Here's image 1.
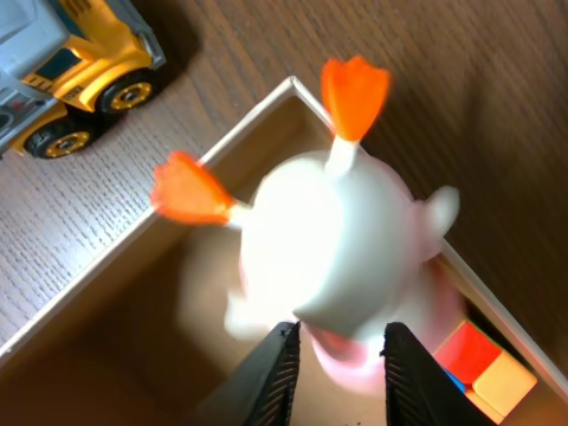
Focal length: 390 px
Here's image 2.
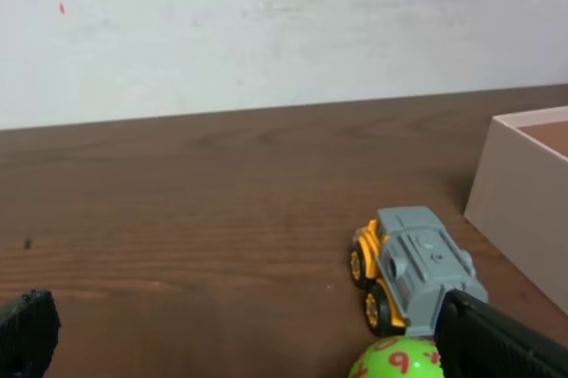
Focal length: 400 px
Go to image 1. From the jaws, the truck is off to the left as seen in the photo.
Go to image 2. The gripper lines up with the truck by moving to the right.
